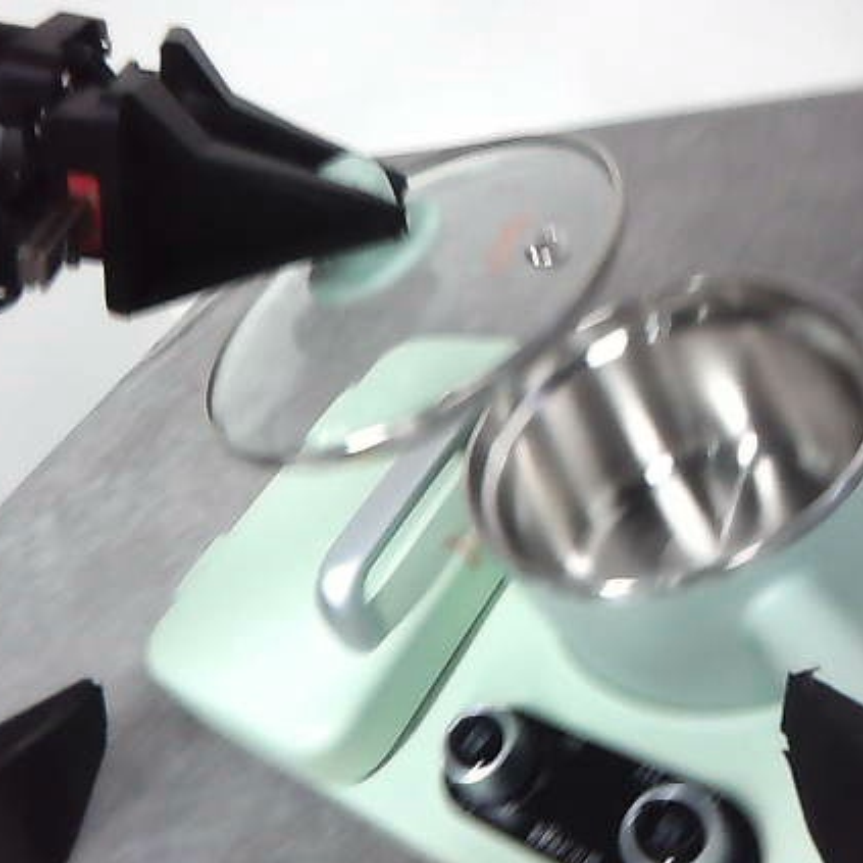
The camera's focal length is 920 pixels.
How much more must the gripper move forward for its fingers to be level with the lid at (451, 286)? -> Around 18.3 centimetres.
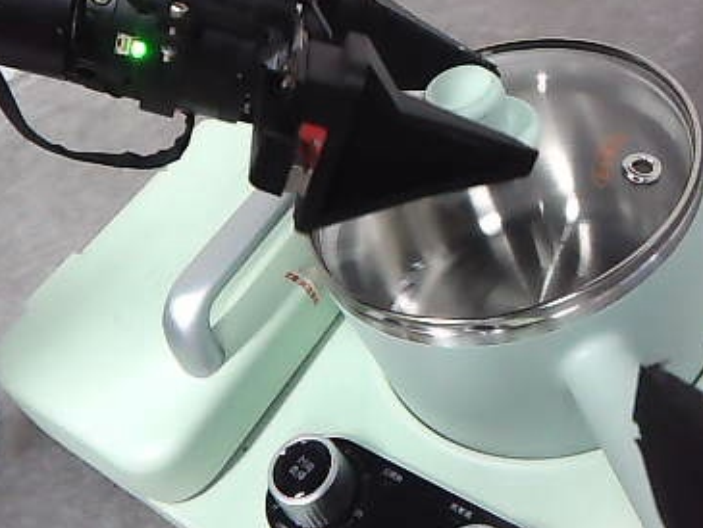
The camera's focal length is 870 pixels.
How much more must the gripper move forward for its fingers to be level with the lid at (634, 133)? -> Around 21.6 centimetres.
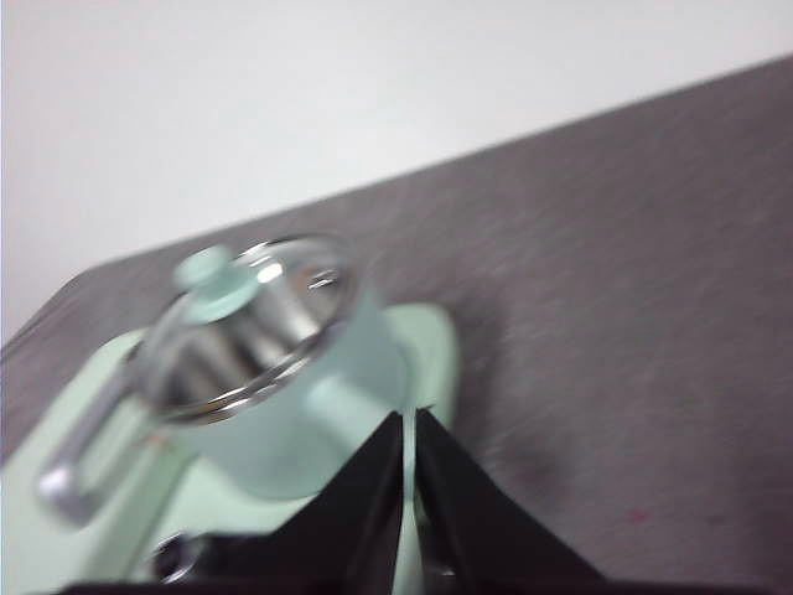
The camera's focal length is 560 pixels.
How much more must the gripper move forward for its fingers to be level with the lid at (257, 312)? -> Around 22.5 centimetres.
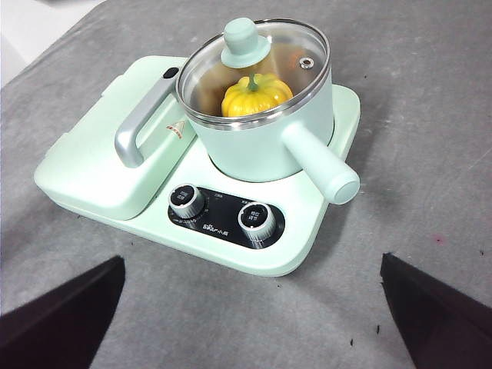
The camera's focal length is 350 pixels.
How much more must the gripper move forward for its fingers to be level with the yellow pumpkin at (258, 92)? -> Around 28.3 centimetres.
